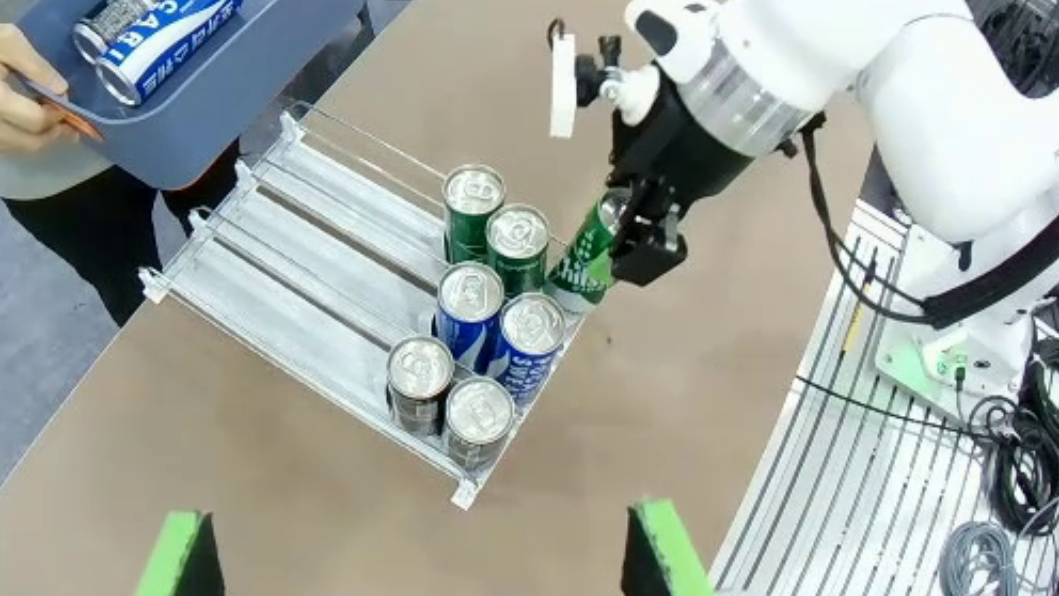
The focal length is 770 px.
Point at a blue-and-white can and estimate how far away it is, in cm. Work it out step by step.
Pixel: (470, 287)
Edges: (436, 314), (497, 320)
Apparent size = √((497 − 436)² + (320 − 314)²) = 61 px
Actual size ≈ 4.8 cm
Distance from the camera = focal length × actual size ÷ apparent size = 770 × 4.8 ÷ 61 = 60.6 cm
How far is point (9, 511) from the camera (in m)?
0.641
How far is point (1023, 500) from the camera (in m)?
0.764
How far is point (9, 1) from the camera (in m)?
0.571
